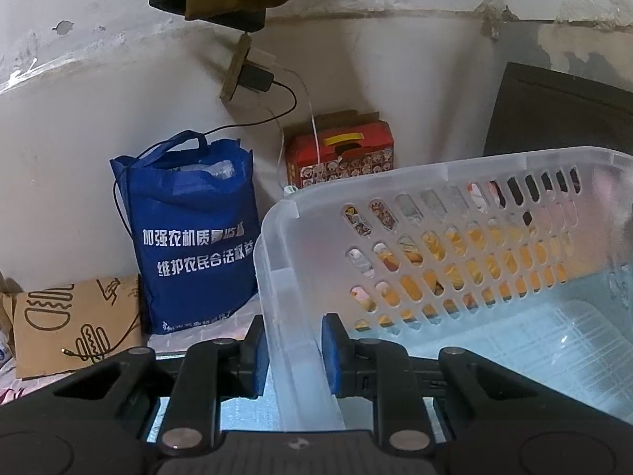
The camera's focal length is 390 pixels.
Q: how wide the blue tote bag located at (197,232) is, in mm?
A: 245 mm.
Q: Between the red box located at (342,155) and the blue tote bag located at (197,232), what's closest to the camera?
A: The blue tote bag.
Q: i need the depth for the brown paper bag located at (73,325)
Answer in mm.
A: 695 mm.
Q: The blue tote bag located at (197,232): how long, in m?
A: 0.38 m.
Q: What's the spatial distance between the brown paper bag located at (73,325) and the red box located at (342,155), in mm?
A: 698 mm.
